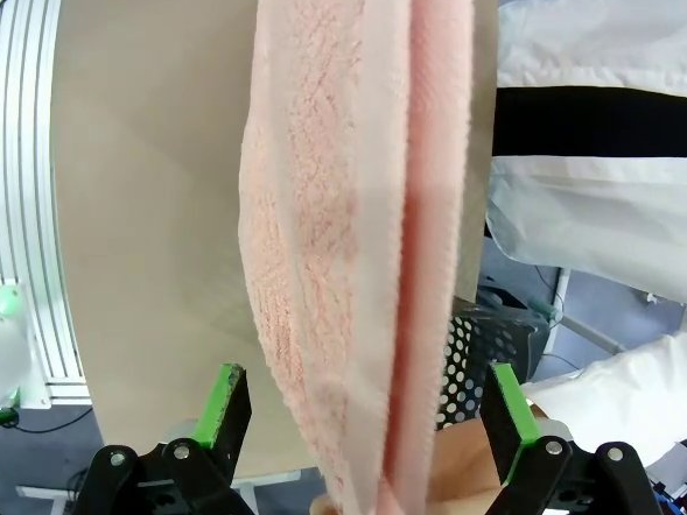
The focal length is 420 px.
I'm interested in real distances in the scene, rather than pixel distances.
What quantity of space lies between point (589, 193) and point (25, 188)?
2.617ft

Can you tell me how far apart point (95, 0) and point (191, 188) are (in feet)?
0.908

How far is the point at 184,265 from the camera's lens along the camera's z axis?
0.500 metres

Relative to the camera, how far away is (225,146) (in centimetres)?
47.7

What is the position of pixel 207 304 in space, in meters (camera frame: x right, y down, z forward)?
(-0.176, 0.060, 0.521)

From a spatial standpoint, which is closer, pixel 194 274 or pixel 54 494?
pixel 194 274

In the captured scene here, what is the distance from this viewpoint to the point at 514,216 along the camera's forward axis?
0.573m

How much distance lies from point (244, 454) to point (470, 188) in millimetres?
536

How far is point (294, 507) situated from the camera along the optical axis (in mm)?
1790

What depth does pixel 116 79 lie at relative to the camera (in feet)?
1.363

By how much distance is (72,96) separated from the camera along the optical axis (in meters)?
0.403

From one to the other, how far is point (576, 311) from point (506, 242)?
1719mm

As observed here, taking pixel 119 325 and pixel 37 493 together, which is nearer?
pixel 119 325

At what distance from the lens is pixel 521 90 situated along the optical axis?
51.7 centimetres

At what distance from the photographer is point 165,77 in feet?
1.421

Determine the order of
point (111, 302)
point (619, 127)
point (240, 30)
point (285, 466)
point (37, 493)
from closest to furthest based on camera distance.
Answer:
point (619, 127), point (240, 30), point (111, 302), point (285, 466), point (37, 493)

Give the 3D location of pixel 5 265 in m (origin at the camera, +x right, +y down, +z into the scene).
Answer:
(-0.562, 0.010, 0.537)

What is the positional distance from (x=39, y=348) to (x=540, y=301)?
1987 millimetres

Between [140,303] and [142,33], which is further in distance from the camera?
[140,303]

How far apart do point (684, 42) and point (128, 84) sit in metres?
0.615

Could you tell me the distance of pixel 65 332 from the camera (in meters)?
0.600

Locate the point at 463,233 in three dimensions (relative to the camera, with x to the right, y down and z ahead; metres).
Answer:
(0.178, -0.036, 0.607)

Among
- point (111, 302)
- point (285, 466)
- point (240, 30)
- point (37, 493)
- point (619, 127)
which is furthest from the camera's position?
point (37, 493)
